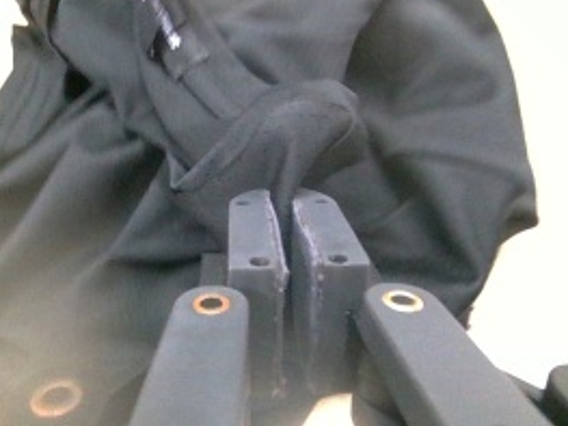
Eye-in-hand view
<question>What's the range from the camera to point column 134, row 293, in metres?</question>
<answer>Looks like 0.149 m.</answer>
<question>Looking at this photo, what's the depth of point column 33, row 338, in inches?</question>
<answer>5.6 in or so.</answer>
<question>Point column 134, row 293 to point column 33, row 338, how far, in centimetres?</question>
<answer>About 3.5 cm apart.</answer>
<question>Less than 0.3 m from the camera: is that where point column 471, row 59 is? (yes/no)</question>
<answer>Yes</answer>
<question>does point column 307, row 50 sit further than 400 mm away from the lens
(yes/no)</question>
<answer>No</answer>
